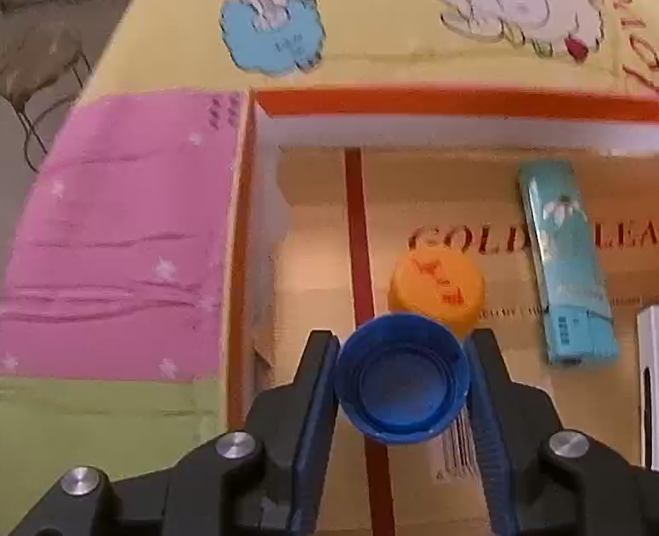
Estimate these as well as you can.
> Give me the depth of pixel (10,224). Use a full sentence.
The camera is separated from pixel (10,224) by 1.066 m.
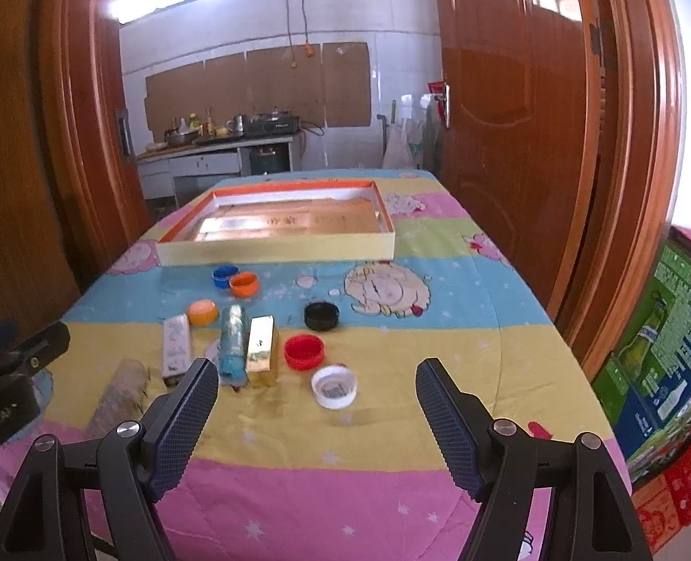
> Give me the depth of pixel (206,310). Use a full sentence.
The camera is separated from pixel (206,310) by 0.273 m.
